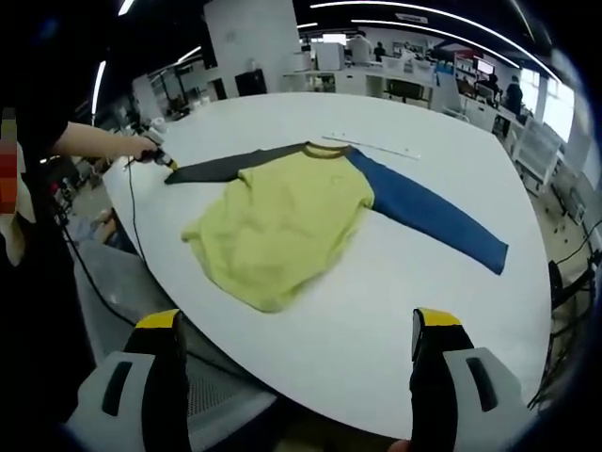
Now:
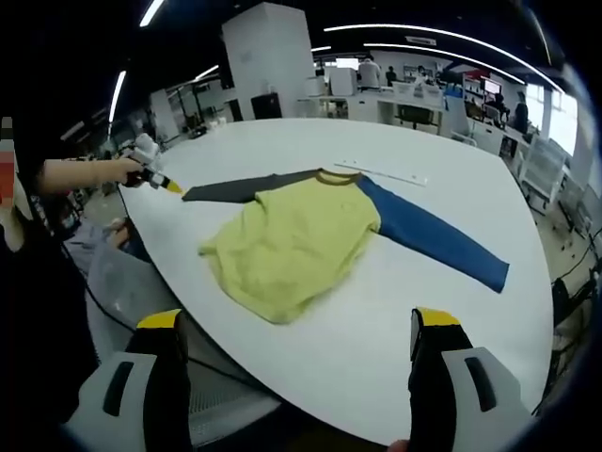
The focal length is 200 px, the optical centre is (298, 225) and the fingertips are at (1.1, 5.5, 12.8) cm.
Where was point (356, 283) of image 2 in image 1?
[350, 264]
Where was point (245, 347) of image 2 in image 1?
[234, 339]
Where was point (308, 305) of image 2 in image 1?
[300, 290]
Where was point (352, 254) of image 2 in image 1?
[344, 233]
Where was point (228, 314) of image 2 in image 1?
[214, 302]
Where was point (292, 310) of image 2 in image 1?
[282, 297]
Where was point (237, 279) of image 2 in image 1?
[222, 264]
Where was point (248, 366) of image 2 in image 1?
[239, 359]
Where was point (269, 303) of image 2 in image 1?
[257, 289]
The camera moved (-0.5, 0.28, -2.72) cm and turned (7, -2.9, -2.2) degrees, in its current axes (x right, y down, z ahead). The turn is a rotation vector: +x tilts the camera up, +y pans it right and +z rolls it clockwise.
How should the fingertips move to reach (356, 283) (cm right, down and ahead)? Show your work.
Match in image 1: (350, 264)
Lens distortion: too large to triangulate
Estimated depth ≈ 30.1 cm
Right of the camera ≈ 9.5 cm
Down from the camera ≈ 9.3 cm
From the fingertips = (right, down, depth) − fingertips = (9.5, 9.3, 30.1) − (1.1, 5.5, 12.8) = (8.4, 3.8, 17.3) cm
If I closed now, would that point be between the fingertips? no
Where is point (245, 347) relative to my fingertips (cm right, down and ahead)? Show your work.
Match in image 1: (234, 339)
Lens distortion: too large to triangulate
Estimated depth ≈ 24.5 cm
Right of the camera ≈ -7.7 cm
Down from the camera ≈ 17.8 cm
From the fingertips = (right, down, depth) − fingertips = (-7.7, 17.8, 24.5) − (1.1, 5.5, 12.8) = (-8.8, 12.3, 11.7) cm
If I closed now, would that point be between the fingertips? no
